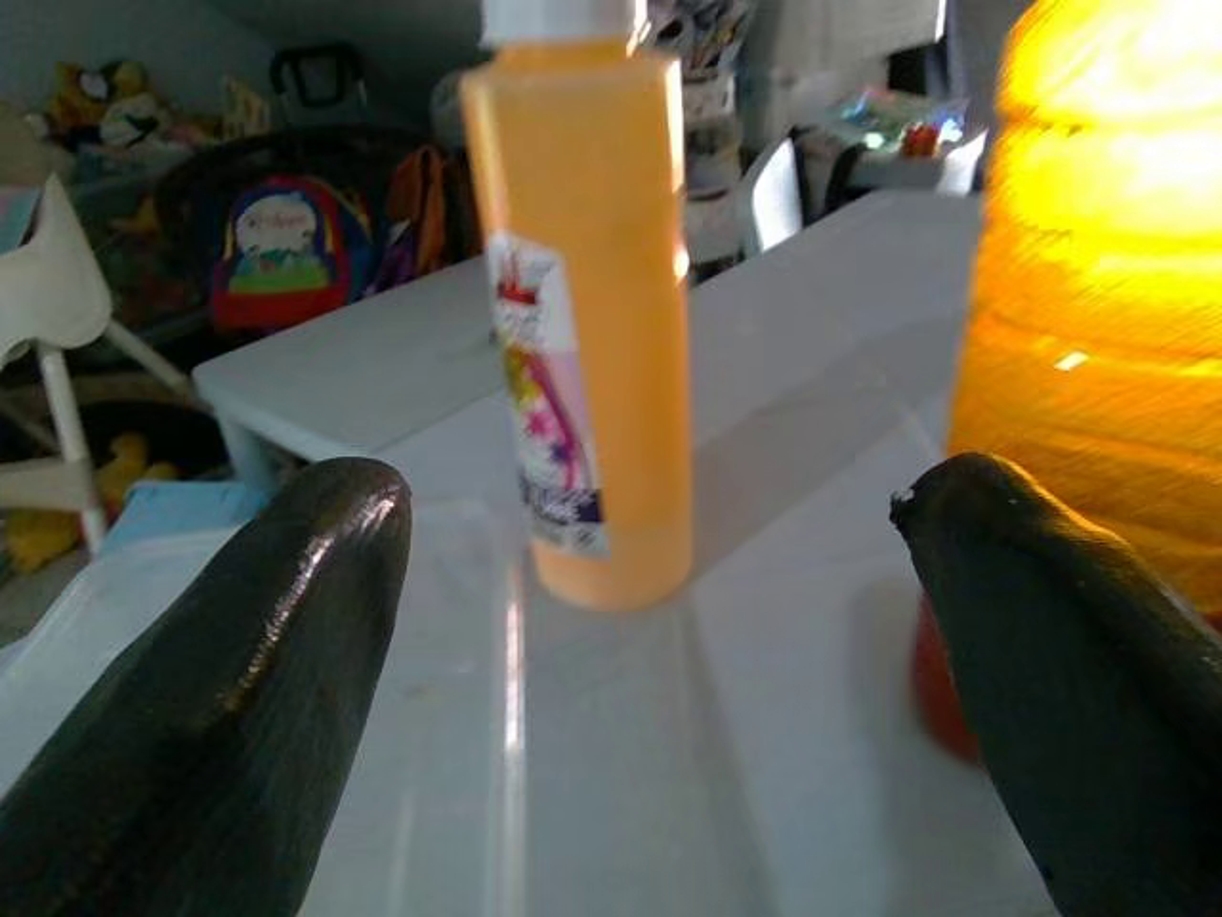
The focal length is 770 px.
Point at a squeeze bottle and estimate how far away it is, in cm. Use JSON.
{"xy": [583, 304], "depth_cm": 19.4}
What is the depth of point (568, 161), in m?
0.179
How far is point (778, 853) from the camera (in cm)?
16.7
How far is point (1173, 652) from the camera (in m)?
0.061
